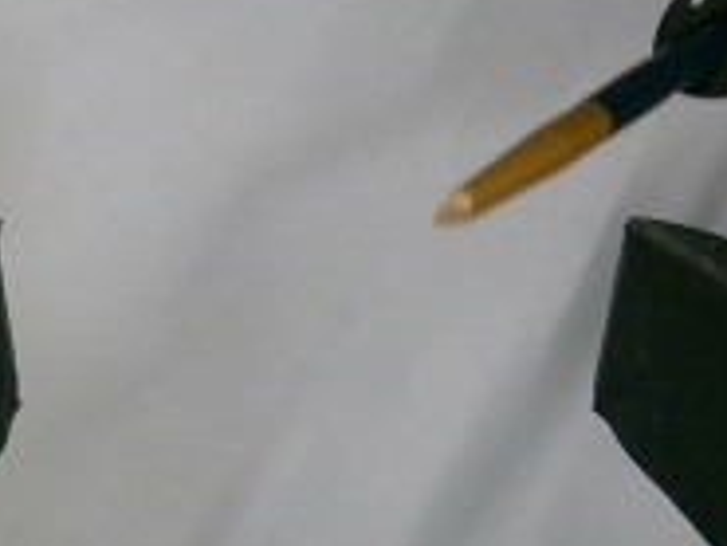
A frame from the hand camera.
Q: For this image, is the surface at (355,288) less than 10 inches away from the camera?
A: yes
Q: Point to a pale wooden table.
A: I can't tell, because I don't see any pale wooden table.
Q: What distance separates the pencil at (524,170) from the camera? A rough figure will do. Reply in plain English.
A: About 6 inches from the camera.
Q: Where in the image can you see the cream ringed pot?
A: I can't find the cream ringed pot in this picture.
